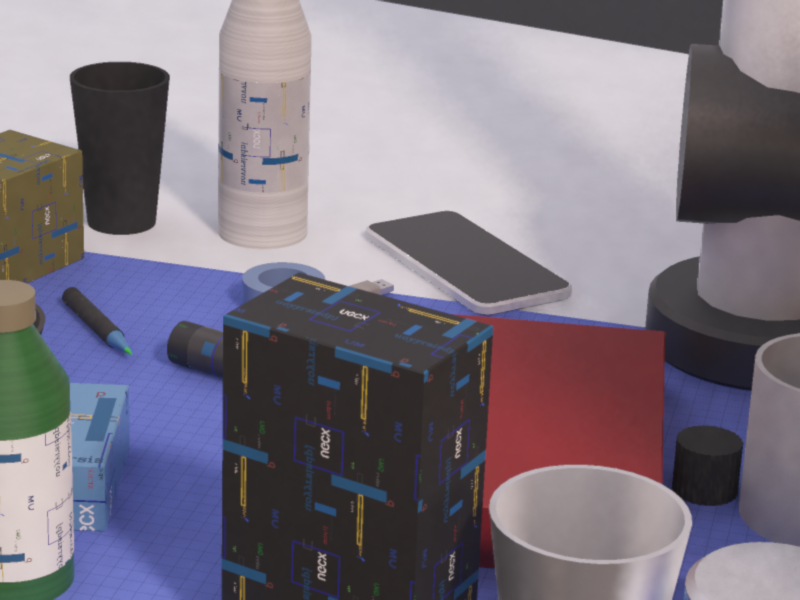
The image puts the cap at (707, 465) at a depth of 115 cm.
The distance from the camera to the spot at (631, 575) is 92 cm.
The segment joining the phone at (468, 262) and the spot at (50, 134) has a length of 39 cm.
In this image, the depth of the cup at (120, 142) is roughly 144 cm.
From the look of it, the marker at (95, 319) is 132 cm from the camera.
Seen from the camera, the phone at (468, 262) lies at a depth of 143 cm.
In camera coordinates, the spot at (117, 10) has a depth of 195 cm.
